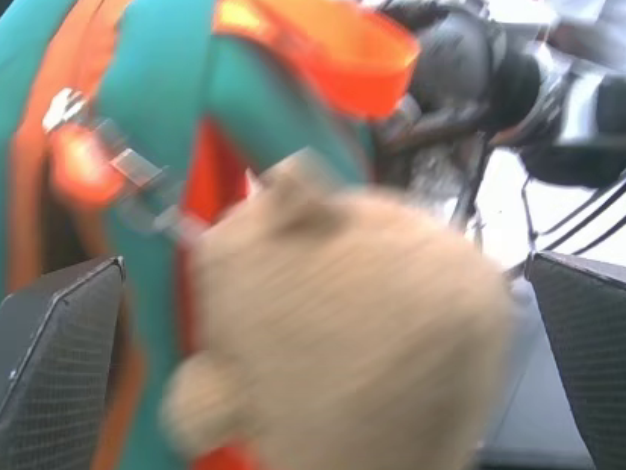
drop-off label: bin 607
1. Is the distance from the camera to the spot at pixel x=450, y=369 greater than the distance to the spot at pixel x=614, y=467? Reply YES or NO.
YES.
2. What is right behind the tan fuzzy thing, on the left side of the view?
teal and orange fabric
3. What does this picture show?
A blurry close-up of a tan fuzzy object in front of teal and orange fabric with a metal clasp, with dark gripper fingers at both sides and black equipment and cables behind.
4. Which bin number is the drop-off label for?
The drop-off is bin 607.
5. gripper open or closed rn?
open
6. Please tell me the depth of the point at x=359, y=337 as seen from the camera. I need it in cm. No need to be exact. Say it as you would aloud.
Twelve centimetres.
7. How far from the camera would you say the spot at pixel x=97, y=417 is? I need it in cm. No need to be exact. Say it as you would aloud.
Nine centimetres.
